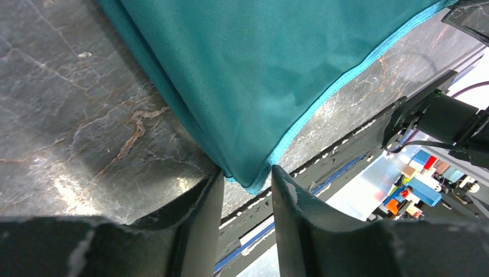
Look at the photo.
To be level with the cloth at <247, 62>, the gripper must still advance 0.02 metres.
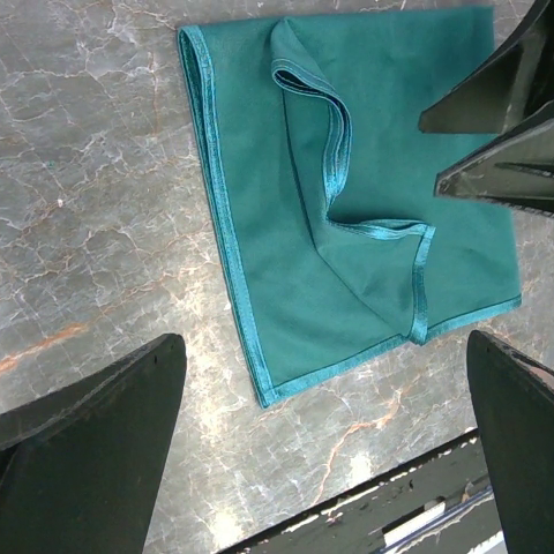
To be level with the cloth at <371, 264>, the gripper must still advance 0.15 metres.
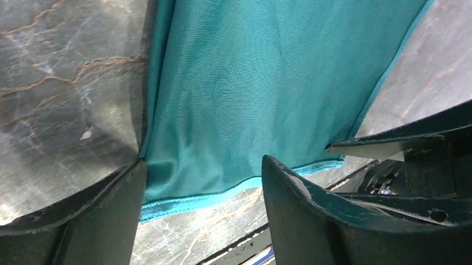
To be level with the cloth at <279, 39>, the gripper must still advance 0.06 metres.
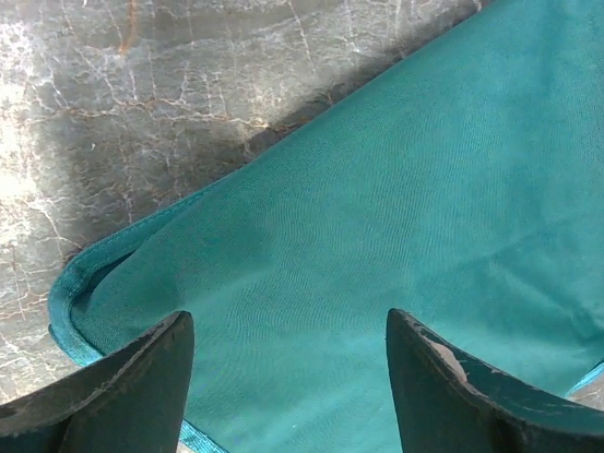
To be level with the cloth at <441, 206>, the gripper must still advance 0.06 metres.
